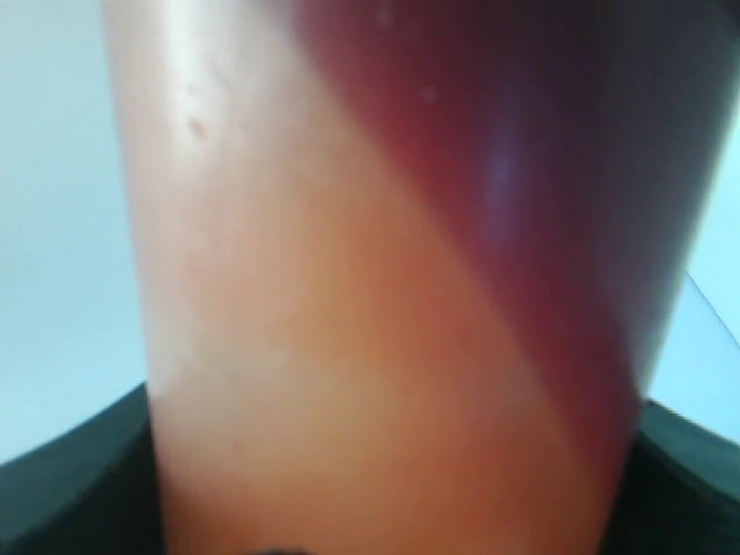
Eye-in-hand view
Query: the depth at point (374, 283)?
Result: It's 6.2 cm away.
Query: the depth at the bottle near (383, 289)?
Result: It's 6.2 cm away.
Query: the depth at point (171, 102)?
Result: It's 6.2 cm away.
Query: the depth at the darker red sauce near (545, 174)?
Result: It's 5.8 cm away.
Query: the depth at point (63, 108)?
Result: It's 30.9 cm away.
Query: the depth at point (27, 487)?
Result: It's 6.8 cm away.
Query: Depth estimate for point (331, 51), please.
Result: 5.5 cm.
